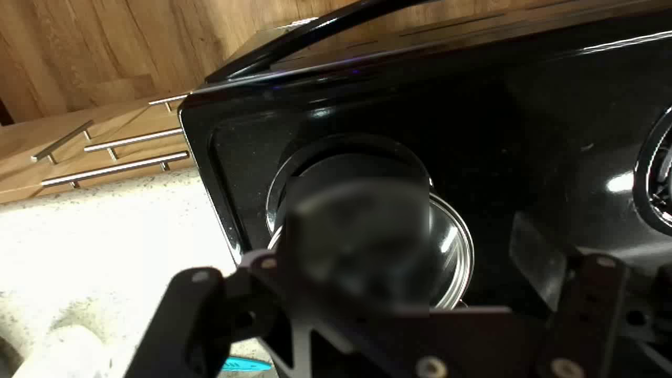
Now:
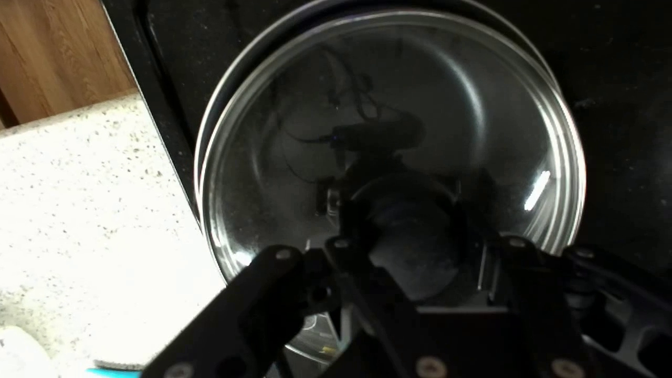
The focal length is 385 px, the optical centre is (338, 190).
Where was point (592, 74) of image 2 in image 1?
[501, 186]
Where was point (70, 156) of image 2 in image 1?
[136, 212]
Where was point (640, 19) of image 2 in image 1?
[530, 158]
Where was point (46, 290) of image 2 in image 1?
[108, 301]
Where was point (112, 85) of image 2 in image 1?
[100, 75]
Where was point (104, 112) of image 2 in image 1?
[165, 184]
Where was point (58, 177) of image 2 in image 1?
[125, 226]
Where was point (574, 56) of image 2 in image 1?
[489, 176]
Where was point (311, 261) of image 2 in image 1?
on the gripper
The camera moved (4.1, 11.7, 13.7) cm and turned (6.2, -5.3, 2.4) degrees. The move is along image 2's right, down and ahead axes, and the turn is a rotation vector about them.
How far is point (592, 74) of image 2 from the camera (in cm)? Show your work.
Match in image 1: (501, 186)
Lens distortion: small
Without the rotation = (501, 186) rotated by (-6.2, 5.3, -2.4) degrees = (546, 221)
Disparity in y = 221 - 74 = 147 px
Pixels from centre = 221 - 190 = 31 px
Depth = (focal length * move down - pixels from centre * move ahead) / disparity = (385 * 11.7 - 31 * 13.7) / 147 = (4504.5 - 424.7) / 147 = 4079.8 / 147 = 27.8 cm
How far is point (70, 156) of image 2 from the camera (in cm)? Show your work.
Match in image 1: (136, 212)
Lens distortion: small
Without the rotation = (136, 212) rotated by (-6.2, 5.3, -2.4) degrees = (179, 260)
Disparity in x = 179 - 70 = 109 px
Pixels from centre = 179 - 338 = -159 px
Depth = (focal length * move right - pixels from centre * move ahead) / disparity = (385 * 4.1 - (-159) * 13.7) / 109 = (1578.5 - (-2178.3)) / 109 = 3756.8 / 109 = 34.5 cm
